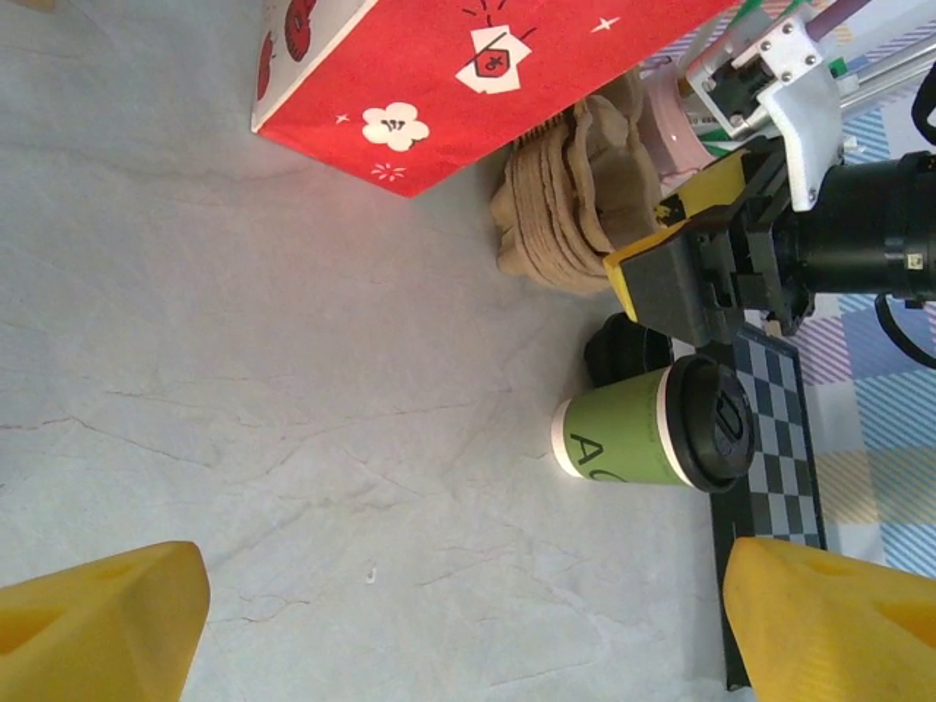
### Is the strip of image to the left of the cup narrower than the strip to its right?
No

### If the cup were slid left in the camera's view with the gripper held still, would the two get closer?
Yes

